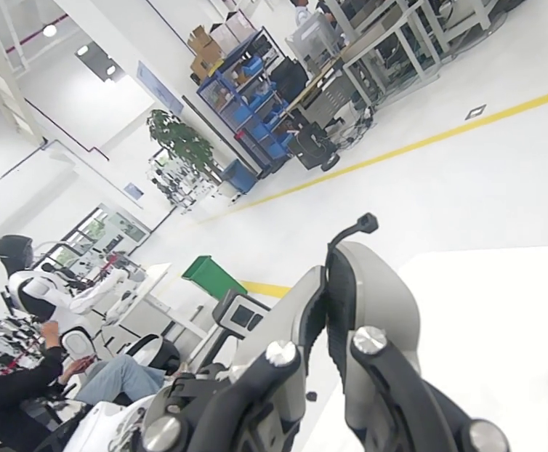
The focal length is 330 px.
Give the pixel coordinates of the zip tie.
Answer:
(363,224)

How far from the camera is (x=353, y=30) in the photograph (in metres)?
3.913

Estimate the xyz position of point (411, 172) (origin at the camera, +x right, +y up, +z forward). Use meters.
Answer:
(0.994, 0.372, 2.244)

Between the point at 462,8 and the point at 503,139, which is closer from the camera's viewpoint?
the point at 503,139

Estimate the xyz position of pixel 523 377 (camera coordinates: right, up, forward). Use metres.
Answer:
(0.262, -0.159, 0.285)

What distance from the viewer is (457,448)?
58 millimetres

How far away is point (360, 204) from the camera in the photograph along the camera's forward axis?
2444 mm

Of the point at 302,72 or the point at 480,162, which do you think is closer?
the point at 480,162

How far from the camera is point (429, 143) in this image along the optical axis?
2345 mm

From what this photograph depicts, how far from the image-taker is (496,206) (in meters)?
1.415

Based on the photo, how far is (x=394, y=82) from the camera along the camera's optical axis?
13.006 ft

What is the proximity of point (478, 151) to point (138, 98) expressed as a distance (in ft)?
22.275

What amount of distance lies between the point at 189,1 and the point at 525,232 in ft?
18.161

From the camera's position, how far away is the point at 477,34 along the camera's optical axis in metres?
3.178

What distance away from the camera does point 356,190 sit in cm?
268.1

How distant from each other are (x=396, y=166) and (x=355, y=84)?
1.791 metres

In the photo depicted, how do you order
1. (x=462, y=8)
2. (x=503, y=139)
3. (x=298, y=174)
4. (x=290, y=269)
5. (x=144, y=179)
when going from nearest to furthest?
(x=503, y=139) < (x=290, y=269) < (x=462, y=8) < (x=298, y=174) < (x=144, y=179)

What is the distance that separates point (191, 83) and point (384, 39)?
2.759 metres
